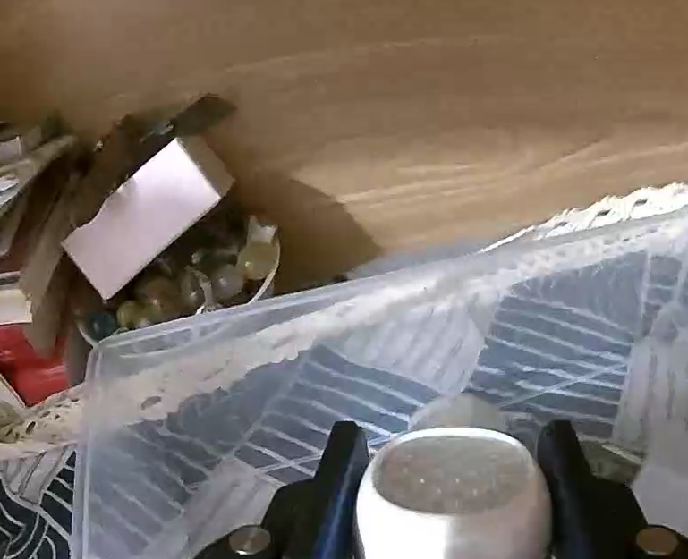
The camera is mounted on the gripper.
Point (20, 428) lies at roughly 21.5 cm from the camera.
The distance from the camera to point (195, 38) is 24.9 cm.
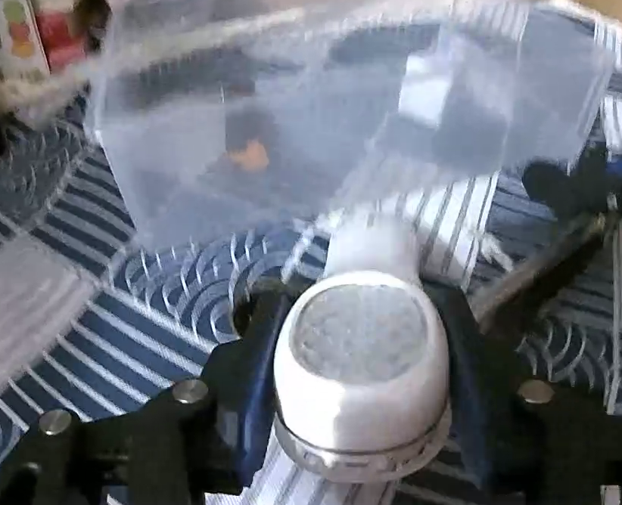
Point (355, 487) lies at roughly 14.1 cm from the camera.
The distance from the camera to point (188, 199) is 18.9 cm.
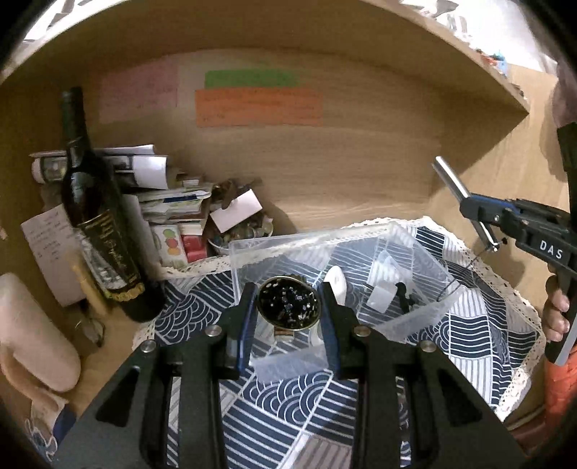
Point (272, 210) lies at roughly 40.8 cm from the camera.
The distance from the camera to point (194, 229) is 27.4 cm.
